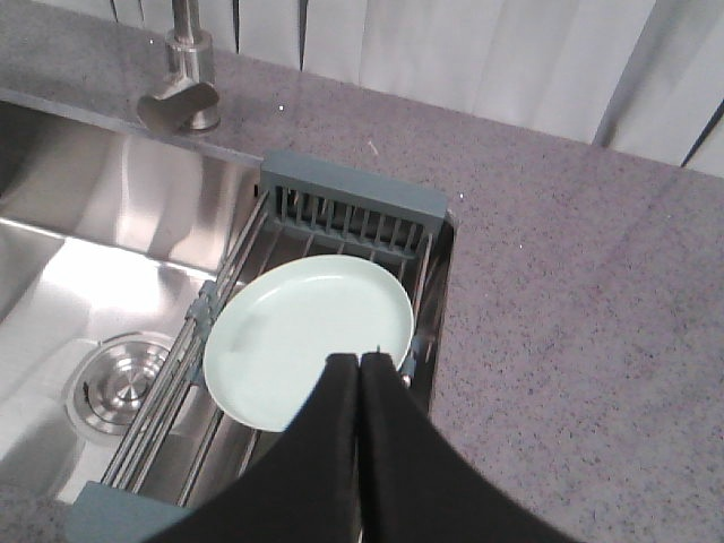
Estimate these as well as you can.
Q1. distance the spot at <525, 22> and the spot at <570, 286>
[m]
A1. About 0.288 m

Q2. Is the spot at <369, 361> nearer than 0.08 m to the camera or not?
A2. No

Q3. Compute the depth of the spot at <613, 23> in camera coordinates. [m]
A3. About 0.568 m

